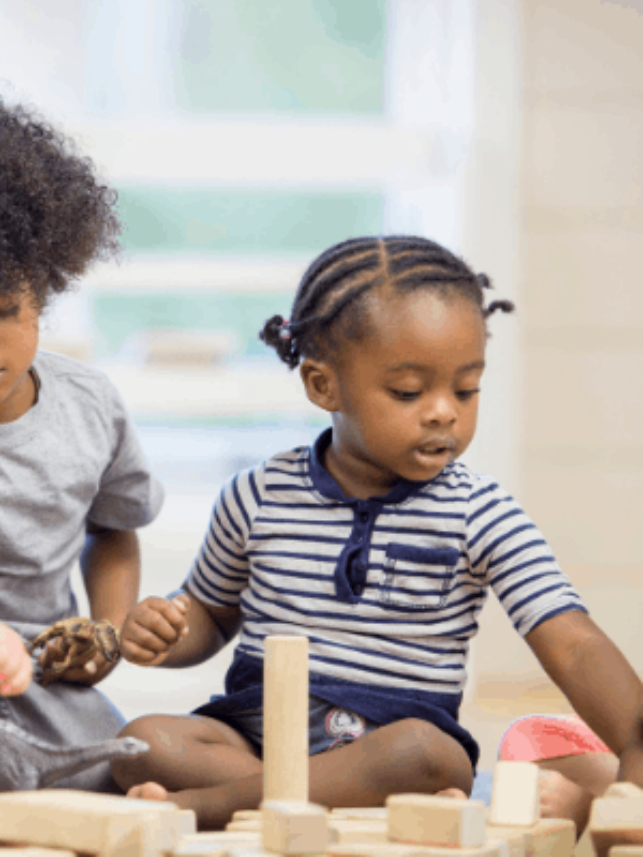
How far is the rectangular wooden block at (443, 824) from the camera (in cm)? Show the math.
Edge pixels: (387, 817), (486, 825)
Real size ≈ 6.5 cm
Size in pixels = √((486 - 387)² + (825 - 817)²) = 99 px
Focal length ≈ 3480 px
Distance from the camera = focal length × real size / size in pixels = 3480 × 6.5 / 99 = 228.5 cm
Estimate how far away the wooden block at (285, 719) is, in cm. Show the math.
Edge pixels: (286, 635), (285, 801)
Real size ≈ 11.2 cm
Size in pixels = √((286 - 285)² + (801 - 635)²) = 166 px
Distance from the camera = focal length × real size / size in pixels = 3480 × 11.2 / 166 = 234.8 cm
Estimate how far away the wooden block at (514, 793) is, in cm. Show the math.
Edge pixels: (514, 761), (514, 826)
Real size ≈ 4.4 cm
Size in pixels = 826 - 761 = 65 px
Distance from the camera = focal length × real size / size in pixels = 3480 × 4.4 / 65 = 235.6 cm
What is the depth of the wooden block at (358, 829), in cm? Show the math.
Edge pixels: (331, 830), (387, 830)
Real size ≈ 3.7 cm
Size in pixels = 387 - 331 = 56 px
Distance from the camera = focal length × real size / size in pixels = 3480 × 3.7 / 56 = 229.9 cm
